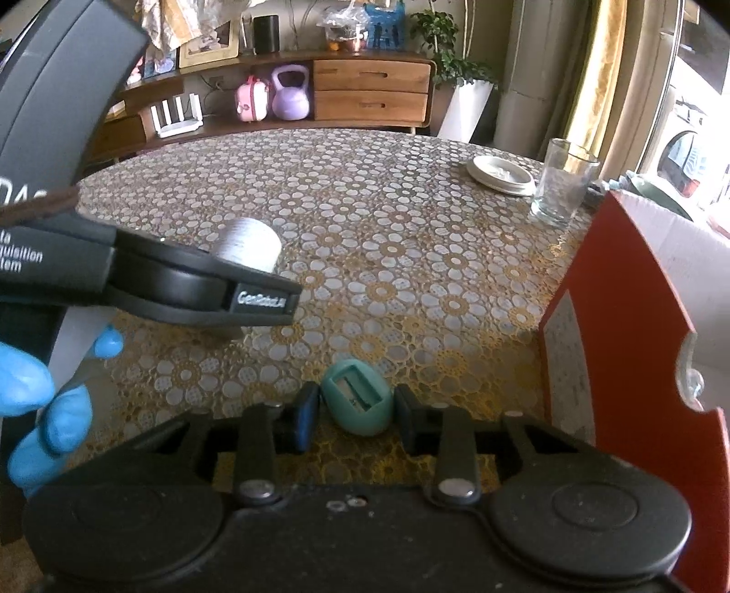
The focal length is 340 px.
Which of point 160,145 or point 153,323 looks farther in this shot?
point 160,145

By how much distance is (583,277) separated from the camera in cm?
14.9

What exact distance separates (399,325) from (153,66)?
1938 millimetres

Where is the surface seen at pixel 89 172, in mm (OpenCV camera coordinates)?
(-1599, -823, 1412)

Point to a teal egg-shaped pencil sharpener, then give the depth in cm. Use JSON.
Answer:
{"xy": [358, 397], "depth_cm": 14.9}

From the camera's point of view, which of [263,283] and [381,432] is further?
[381,432]

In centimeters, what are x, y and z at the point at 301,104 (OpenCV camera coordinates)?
(-25.0, -90.8, 127.8)

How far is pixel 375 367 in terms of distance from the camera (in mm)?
188

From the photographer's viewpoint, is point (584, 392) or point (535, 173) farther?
point (535, 173)

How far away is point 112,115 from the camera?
1.145 metres

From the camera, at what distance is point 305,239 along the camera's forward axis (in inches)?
10.25

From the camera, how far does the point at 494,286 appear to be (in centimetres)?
23.5

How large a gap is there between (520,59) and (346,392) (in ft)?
5.545

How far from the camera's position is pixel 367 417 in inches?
5.54

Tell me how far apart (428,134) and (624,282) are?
5.446 feet

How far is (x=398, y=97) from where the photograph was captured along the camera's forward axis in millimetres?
1272

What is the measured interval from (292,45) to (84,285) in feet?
5.980

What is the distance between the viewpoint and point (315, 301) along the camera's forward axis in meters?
0.219
